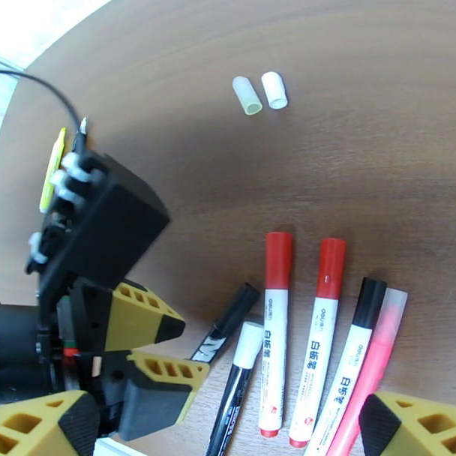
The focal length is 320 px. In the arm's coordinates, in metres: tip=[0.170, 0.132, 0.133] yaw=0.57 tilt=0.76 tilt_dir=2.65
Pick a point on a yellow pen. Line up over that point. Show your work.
Yellow pen: pixel (58, 148)
Spot straight below the gripper: (315, 353)
Error right in the image ≈ -0.320 m
Error up in the image ≈ 0.229 m
Image right, in the arm's axes = (cos(yaw), sin(yaw)) = (cos(0.57), sin(0.57)) = (0.842, 0.540)
Image up, in the arm's axes = (-sin(yaw), cos(yaw)) = (-0.540, 0.842)
Move = error right × image right + error up × image up = -0.320 × (0.842, 0.540) + 0.229 × (-0.540, 0.842) = (-0.393, 0.020) m
Goal = tip + move = (0.170, 0.132) + (-0.393, 0.020) = (-0.223, 0.152) m
Distance to move = √((-0.393)² + 0.020²) = 0.394 m
Already lined up (within 0.02 m)? 0.394 ≥ 0.02, so no
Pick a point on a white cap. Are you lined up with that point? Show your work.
White cap: pixel (272, 81)
Spot straight below the gripper: (315, 353)
Error right in the image ≈ -0.020 m
Error up in the image ≈ 0.205 m
Image right, in the arm's axes = (cos(yaw), sin(yaw)) = (cos(0.57), sin(0.57)) = (0.842, 0.540)
Image up, in the arm's axes = (-sin(yaw), cos(yaw)) = (-0.540, 0.842)
Move = error right × image right + error up × image up = -0.020 × (0.842, 0.540) + 0.205 × (-0.540, 0.842) = (-0.128, 0.162) m
Goal = tip + move = (0.170, 0.132) + (-0.128, 0.162) = (0.042, 0.294) m
Distance to move = √((-0.128)² + 0.162²) = 0.206 m
Lined up (within 0.02 m)? 0.206 ≥ 0.02, so no
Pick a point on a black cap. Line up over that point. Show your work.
Black cap: pixel (372, 292)
Spot straight below the gripper: (315, 353)
Error right in the image ≈ 0.037 m
Error up in the image ≈ 0.037 m
Image right, in the arm's axes = (cos(yaw), sin(yaw)) = (cos(0.57), sin(0.57)) = (0.842, 0.540)
Image up, in the arm's axes = (-sin(yaw), cos(yaw)) = (-0.540, 0.842)
Move = error right × image right + error up × image up = 0.037 × (0.842, 0.540) + 0.037 × (-0.540, 0.842) = (0.011, 0.051) m
Goal = tip + move = (0.170, 0.132) + (0.011, 0.051) = (0.181, 0.183) m
Distance to move = √(0.011² + 0.051²) = 0.052 m
Already lined up (within 0.02 m)? 0.052 ≥ 0.02, so no
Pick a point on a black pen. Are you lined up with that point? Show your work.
Black pen: pixel (251, 333)
Spot straight below the gripper: (315, 353)
Error right in the image ≈ -0.045 m
Error up in the image ≈ 0.012 m
Image right, in the arm's axes = (cos(yaw), sin(yaw)) = (cos(0.57), sin(0.57)) = (0.842, 0.540)
Image up, in the arm's axes = (-sin(yaw), cos(yaw)) = (-0.540, 0.842)
Move = error right × image right + error up × image up = -0.045 × (0.842, 0.540) + 0.012 × (-0.540, 0.842) = (-0.044, -0.014) m
Goal = tip + move = (0.170, 0.132) + (-0.044, -0.014) = (0.126, 0.118) m
Distance to move = √((-0.044)² + (-0.014)²) = 0.046 m
Lined up (within 0.02 m)? 0.046 ≥ 0.02, so no
